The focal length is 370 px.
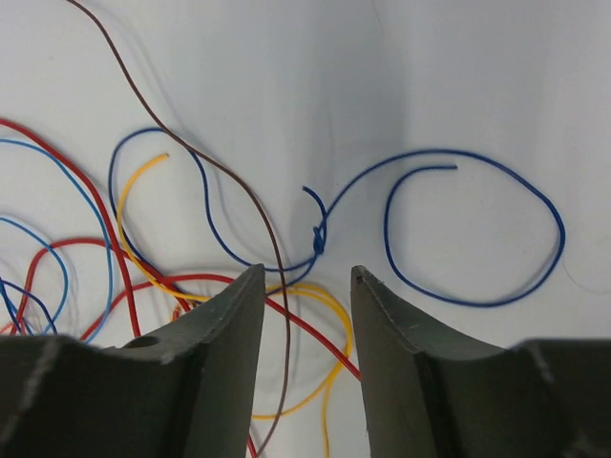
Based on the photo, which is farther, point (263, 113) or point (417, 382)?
point (263, 113)

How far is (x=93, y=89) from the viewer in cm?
19.8

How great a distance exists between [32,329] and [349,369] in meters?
0.216

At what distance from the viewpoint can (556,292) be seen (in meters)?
0.157

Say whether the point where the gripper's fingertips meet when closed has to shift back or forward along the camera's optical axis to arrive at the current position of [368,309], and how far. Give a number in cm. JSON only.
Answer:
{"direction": "back", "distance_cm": 4.6}

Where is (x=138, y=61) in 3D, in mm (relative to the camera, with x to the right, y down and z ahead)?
(-86, -86, 187)

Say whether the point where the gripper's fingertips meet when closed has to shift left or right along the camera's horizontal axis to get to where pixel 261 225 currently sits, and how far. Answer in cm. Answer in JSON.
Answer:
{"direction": "left", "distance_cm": 2.3}

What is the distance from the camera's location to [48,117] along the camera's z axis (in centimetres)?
20.9

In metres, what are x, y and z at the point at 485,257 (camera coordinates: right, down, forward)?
(0.076, 0.011, 0.162)

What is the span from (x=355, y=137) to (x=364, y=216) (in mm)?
35

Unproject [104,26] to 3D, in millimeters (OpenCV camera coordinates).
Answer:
(-105, -105, 188)

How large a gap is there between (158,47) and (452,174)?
0.500 ft

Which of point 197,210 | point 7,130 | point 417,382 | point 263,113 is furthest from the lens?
point 7,130

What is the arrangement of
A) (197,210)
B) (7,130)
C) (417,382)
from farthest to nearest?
(7,130)
(197,210)
(417,382)

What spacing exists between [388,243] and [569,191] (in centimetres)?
7.5

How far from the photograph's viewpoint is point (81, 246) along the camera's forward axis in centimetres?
22.3

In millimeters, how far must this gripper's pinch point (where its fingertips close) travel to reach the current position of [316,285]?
38

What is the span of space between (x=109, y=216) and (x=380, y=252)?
0.154 metres

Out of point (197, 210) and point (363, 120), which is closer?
point (363, 120)

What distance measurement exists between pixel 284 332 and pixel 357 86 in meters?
0.127

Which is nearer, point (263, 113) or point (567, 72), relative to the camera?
point (567, 72)

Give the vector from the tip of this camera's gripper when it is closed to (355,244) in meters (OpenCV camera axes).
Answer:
(0.023, -0.011, 0.027)

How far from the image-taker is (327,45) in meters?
0.161

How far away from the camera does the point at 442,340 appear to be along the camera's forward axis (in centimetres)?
7.6

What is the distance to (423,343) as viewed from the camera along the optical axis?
74mm

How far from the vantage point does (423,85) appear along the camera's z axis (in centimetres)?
15.4

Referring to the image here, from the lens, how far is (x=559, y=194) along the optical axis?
0.149 metres
